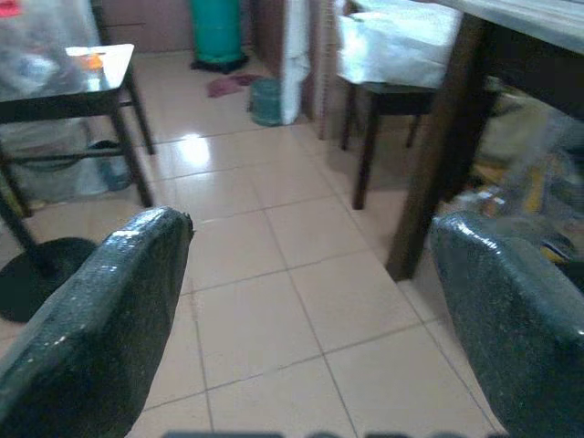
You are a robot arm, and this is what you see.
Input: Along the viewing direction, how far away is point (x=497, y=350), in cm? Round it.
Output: 7 cm
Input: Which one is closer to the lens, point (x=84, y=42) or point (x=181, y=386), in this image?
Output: point (x=181, y=386)
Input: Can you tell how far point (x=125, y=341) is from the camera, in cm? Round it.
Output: 6 cm
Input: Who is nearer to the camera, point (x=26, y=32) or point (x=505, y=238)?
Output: point (x=505, y=238)
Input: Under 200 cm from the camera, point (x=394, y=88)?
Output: yes
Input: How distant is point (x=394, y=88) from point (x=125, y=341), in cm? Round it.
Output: 104 cm
